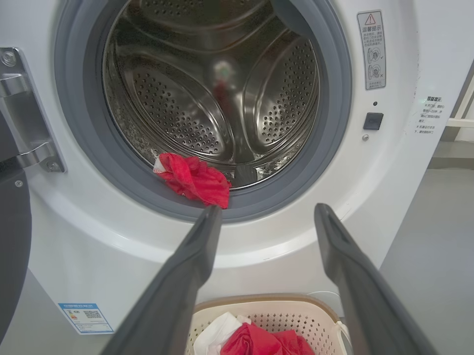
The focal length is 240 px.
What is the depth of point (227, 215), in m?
0.370
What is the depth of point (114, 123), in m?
0.339
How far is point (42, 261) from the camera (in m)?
0.351
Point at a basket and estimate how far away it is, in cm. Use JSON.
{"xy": [279, 312], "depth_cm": 46.5}
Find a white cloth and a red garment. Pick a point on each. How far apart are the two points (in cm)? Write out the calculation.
White cloth: at (211, 340), depth ≈ 40.9 cm
Red garment: at (209, 186), depth ≈ 37.4 cm
Offset across the image ≈ 26.6 cm
Depth offset = 40.9 - 37.4 = 3.5 cm
Distance = √(offset across the image² + depth offset²) = √(26.6² + 3.5²) = 26.8 cm
